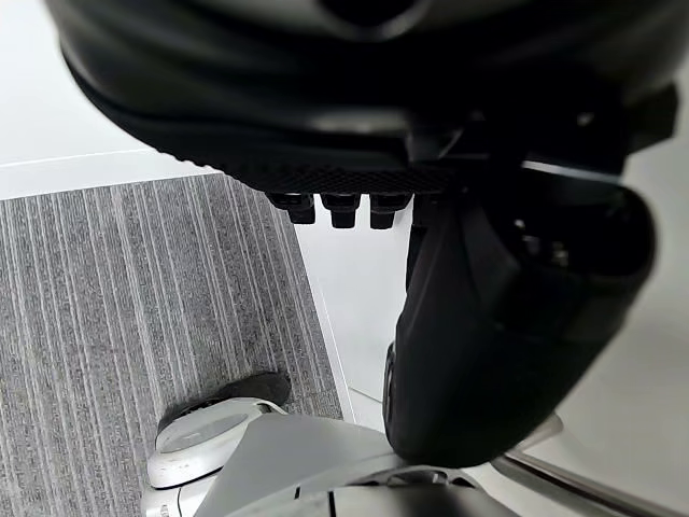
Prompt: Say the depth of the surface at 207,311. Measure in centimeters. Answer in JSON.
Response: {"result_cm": 55.7}

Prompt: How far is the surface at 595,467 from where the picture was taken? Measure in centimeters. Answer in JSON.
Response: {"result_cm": 11.5}

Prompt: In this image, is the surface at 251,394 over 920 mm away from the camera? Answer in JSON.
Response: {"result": false}

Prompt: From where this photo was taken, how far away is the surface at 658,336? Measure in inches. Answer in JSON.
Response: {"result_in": 3.5}

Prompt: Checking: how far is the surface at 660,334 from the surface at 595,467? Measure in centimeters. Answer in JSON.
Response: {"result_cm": 6.0}

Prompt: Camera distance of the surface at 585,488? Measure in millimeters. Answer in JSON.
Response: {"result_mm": 122}

